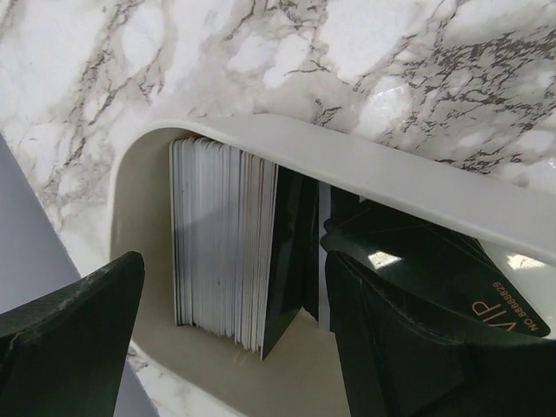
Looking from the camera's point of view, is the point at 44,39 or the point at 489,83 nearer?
the point at 489,83

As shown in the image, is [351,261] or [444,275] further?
[444,275]

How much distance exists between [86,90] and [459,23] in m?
0.206

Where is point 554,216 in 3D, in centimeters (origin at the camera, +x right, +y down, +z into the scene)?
(8.6, 0.3, 12.1)

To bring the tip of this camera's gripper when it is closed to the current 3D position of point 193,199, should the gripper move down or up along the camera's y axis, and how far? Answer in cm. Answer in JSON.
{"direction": "up", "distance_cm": 2.4}

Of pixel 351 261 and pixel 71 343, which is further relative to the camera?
pixel 351 261

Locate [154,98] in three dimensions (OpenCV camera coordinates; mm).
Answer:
(-71, -63, 211)

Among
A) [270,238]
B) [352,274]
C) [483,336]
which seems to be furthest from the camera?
[270,238]

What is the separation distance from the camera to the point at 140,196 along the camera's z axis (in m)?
0.148

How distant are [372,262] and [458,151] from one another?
0.058 meters

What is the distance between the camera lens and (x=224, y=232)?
146 mm

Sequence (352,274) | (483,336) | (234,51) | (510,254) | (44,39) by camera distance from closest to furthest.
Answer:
(483,336) < (352,274) < (510,254) < (234,51) < (44,39)

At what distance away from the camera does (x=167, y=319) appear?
167 mm

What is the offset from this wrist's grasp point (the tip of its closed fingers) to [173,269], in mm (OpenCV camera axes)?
(-31, 7, 19)

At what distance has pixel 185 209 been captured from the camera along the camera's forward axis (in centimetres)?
15.1

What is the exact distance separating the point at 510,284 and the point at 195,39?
0.600ft

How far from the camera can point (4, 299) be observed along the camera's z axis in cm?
27.4

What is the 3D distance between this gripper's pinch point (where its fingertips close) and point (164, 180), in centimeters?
4.6

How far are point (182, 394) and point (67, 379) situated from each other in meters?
0.213

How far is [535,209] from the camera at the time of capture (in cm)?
12.3

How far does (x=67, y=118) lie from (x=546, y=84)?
25.9 centimetres

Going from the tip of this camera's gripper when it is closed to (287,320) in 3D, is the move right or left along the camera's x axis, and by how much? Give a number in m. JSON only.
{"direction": "right", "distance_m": 0.021}

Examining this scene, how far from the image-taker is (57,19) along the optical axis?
0.732ft

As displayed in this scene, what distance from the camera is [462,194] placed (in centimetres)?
11.8

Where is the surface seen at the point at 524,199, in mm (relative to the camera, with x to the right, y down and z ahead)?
(85, -3, 135)

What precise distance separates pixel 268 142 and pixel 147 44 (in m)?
0.132

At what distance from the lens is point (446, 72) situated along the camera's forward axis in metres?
0.155
